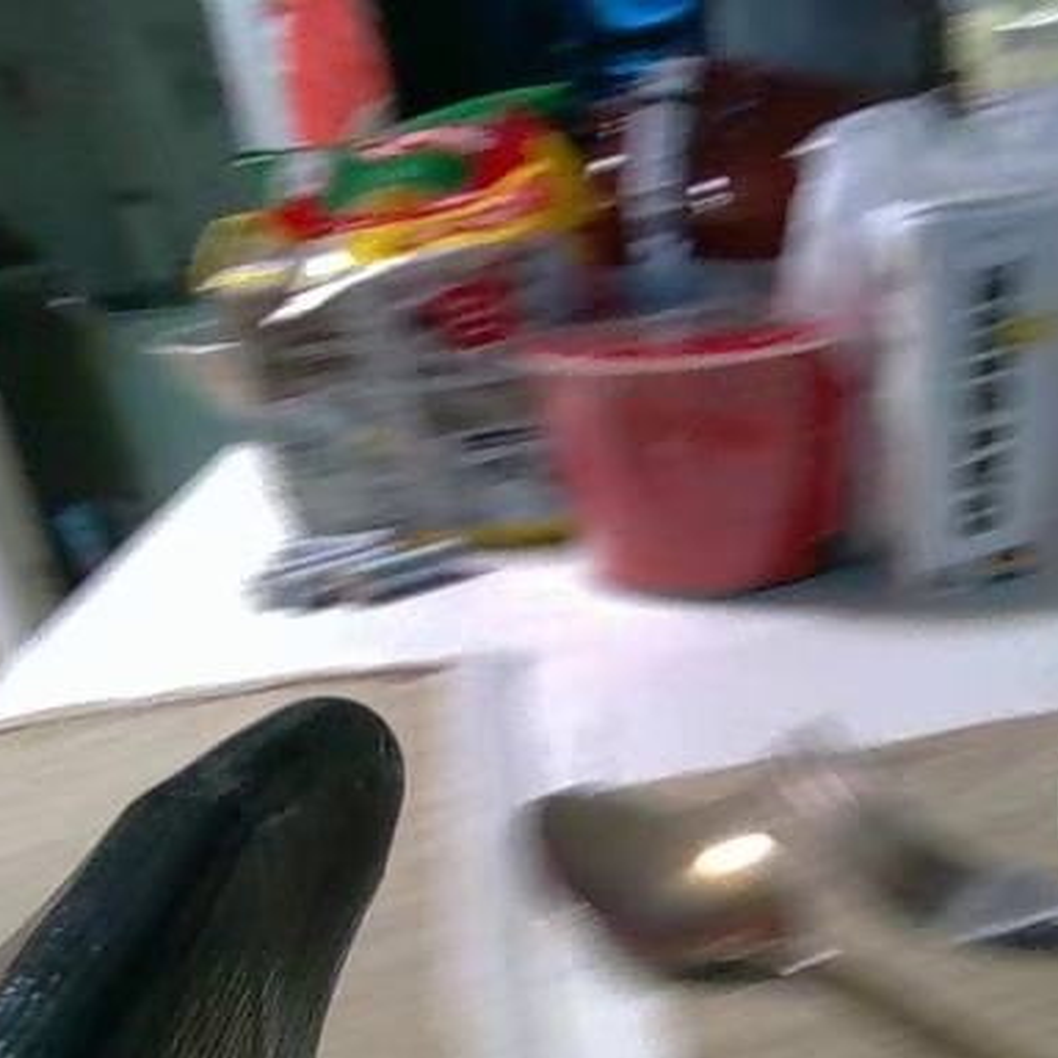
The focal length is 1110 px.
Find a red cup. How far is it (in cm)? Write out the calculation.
Pixel: (697, 440)
Endpoints: (556, 459), (843, 459)
Apparent size = 843 - 556 = 287 px
True size ≈ 9.7 cm
Depth = focal length × true size / apparent size = 1110 × 9.7 / 287 = 37.5 cm
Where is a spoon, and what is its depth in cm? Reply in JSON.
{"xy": [697, 890], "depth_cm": 22.2}
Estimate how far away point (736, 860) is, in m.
0.234
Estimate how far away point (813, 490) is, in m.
0.357
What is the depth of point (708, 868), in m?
0.230
